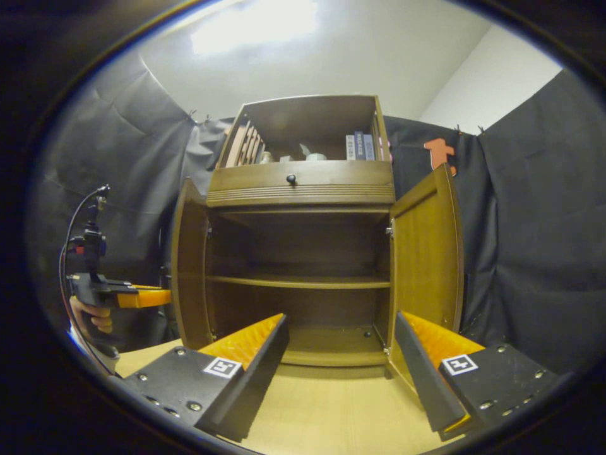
Prompt: What's farther from the viewpoint: the spot at (x=210, y=141) or the shoe cabinet at (x=302, y=253)? Reply in plain English.
Response: Seen from the camera, of the spot at (x=210, y=141) and the shoe cabinet at (x=302, y=253) the further one is the spot at (x=210, y=141).

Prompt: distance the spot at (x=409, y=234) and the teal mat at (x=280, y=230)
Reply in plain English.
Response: This photo doesn't show any teal mat.

